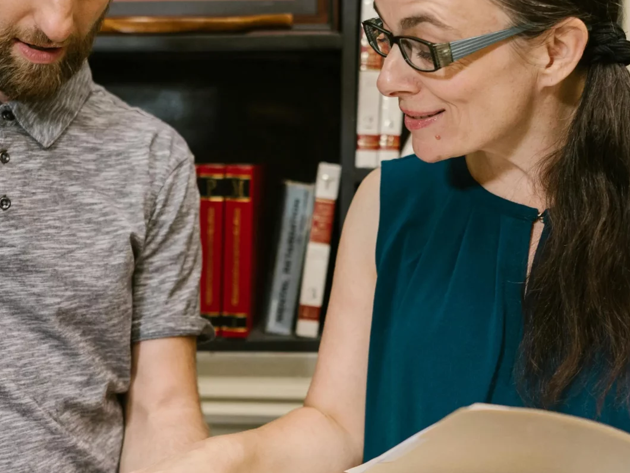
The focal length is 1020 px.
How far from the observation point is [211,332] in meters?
1.41

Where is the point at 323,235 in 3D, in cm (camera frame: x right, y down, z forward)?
(1, 0, 185)

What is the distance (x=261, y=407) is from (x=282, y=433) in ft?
2.33

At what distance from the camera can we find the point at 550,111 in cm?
120

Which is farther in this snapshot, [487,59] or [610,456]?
[487,59]

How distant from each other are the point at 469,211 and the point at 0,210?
0.56 meters

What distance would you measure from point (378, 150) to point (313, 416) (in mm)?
677

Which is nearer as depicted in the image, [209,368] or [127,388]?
[127,388]

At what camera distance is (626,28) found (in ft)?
6.28

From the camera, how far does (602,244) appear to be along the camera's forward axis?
3.61ft

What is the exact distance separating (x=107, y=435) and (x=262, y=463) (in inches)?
10.0

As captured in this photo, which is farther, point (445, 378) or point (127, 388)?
point (127, 388)

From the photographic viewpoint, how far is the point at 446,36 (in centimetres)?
111

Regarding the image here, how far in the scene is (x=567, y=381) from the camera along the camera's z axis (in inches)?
42.6

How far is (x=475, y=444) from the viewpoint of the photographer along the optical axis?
81cm

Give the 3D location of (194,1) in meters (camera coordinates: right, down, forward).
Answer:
(-0.22, -0.42, 1.82)

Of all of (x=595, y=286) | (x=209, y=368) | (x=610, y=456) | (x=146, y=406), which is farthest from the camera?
(x=209, y=368)

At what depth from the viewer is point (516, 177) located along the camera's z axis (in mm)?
1211

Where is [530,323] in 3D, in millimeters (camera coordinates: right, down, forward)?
(233, 95, 1122)

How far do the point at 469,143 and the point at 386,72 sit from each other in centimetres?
12

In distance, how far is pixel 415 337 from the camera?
3.82 feet

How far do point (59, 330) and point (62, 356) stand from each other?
0.03 metres

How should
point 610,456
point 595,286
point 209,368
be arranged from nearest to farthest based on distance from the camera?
point 610,456 < point 595,286 < point 209,368
